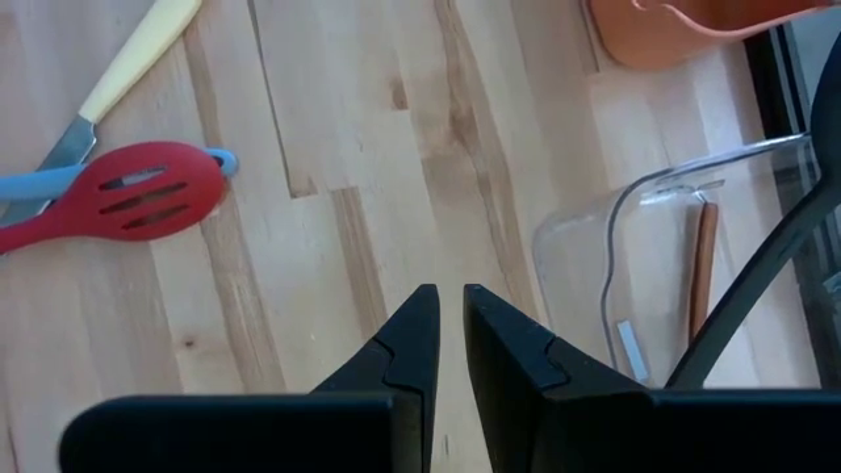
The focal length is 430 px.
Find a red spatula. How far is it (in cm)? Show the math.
Pixel: (145, 192)
Edges: (106, 154), (113, 237)
Span in the image = √((113 − 106)² + (237 − 154)²) = 83 px
Real span ≈ 4.7 cm
Distance from the camera = focal length × real span ÷ span in the image = 430 × 4.7 ÷ 83 = 24.3 cm
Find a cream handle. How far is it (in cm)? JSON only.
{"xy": [164, 21], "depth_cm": 25.6}
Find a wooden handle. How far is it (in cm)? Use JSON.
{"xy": [707, 225], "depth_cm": 30.9}
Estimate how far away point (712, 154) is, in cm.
32.2
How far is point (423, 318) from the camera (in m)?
0.085
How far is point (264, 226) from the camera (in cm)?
27.0
